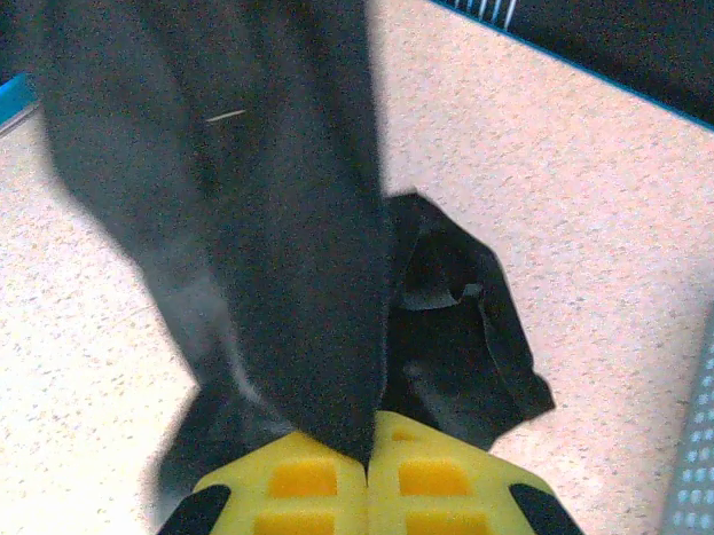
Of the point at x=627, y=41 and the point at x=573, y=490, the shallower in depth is the point at x=573, y=490.
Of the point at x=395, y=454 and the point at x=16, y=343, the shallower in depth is the point at x=395, y=454.
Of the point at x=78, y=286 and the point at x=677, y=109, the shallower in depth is the point at x=78, y=286.
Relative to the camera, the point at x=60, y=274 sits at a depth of 0.431 m.
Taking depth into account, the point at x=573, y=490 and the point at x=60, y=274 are 0.486 m apart.
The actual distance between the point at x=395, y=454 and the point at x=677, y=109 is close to 0.580 m.
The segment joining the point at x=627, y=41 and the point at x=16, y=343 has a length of 0.678 m.
